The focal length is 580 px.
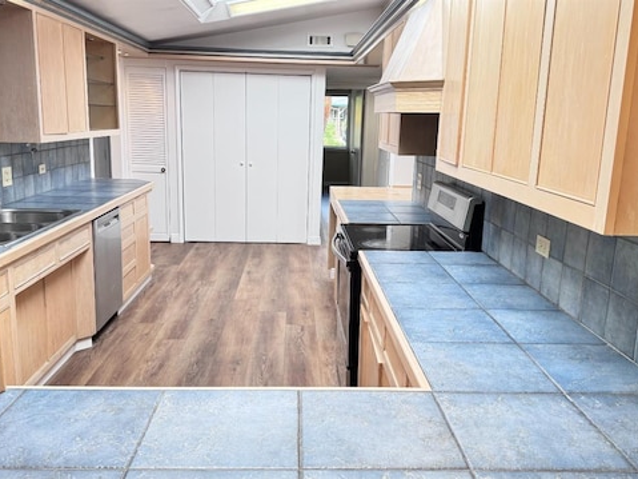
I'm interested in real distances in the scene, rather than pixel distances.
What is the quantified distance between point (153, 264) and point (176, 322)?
1.72 m

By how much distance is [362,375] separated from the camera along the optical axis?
8.92 feet

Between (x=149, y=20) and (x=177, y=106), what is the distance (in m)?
1.62

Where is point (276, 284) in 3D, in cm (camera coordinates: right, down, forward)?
(-39, 41, 531)

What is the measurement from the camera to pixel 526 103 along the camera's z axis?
61.5 inches

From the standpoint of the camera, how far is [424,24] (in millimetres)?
2737

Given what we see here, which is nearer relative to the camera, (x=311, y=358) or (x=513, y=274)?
(x=513, y=274)

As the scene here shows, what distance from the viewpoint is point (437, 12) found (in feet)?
8.67

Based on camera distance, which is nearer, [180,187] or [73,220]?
[73,220]

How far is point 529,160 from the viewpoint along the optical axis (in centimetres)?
154

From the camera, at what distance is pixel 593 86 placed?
1.19m

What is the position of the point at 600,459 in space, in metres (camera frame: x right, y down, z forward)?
(0.55, 0.43, 1.14)

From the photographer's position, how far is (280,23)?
20.9 ft

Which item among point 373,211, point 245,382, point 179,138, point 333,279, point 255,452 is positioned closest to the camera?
point 255,452

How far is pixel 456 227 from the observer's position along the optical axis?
3024 mm

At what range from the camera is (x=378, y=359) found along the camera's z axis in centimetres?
216

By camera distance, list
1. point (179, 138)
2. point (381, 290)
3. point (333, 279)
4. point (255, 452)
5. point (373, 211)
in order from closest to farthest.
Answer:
point (255, 452) < point (381, 290) < point (373, 211) < point (333, 279) < point (179, 138)

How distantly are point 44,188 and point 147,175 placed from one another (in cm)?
241

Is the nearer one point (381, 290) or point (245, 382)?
point (381, 290)

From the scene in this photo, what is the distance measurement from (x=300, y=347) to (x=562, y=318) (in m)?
2.22

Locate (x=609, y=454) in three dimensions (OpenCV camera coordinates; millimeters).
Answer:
(573, 423, 1155)

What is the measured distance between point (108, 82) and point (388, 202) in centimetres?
263

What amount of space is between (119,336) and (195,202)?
3018mm
